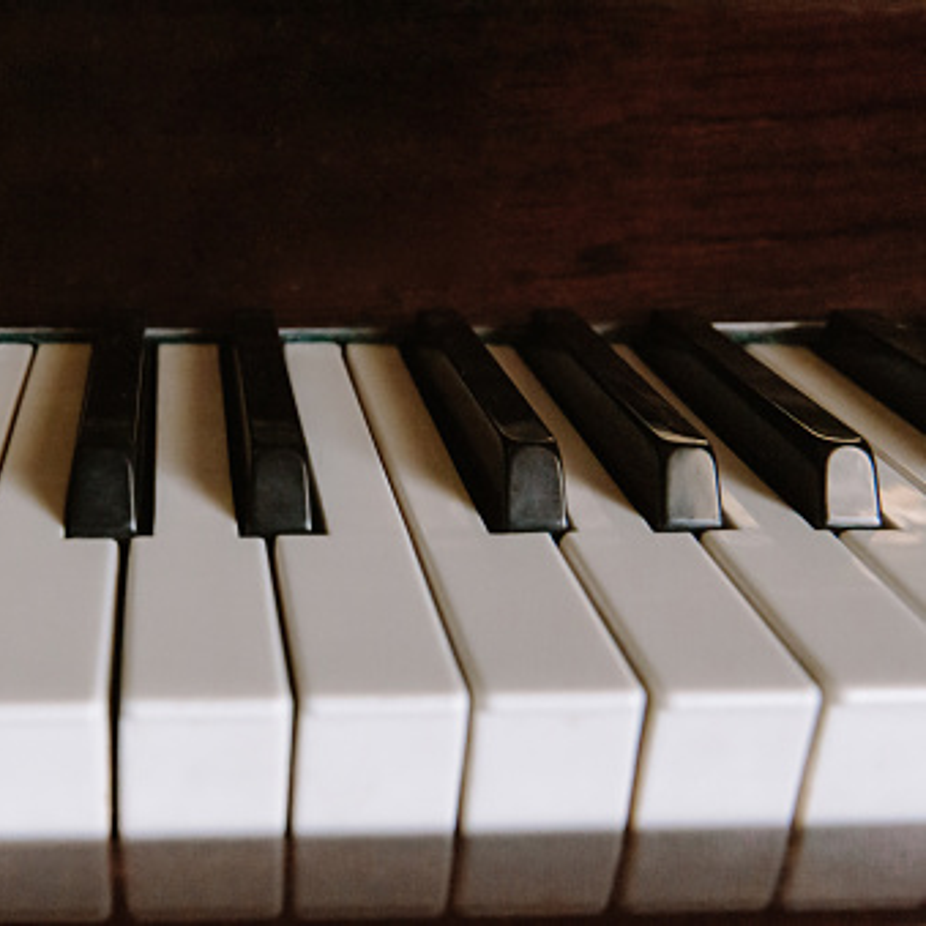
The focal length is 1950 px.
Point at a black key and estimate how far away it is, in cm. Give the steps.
Position in the image: (766, 422)
Edge pixels: (651, 320), (878, 520)
Size in the image = sqrt((878 - 651)^2 + (520 - 320)^2) = 303 px
Physical size: about 4.2 cm
Distance = focal length * physical size / size in the image = 1950 * 4.2 / 303 = 27.0 cm
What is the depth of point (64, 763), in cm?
21.6
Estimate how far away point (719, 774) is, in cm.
22.1
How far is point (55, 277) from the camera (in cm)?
31.2
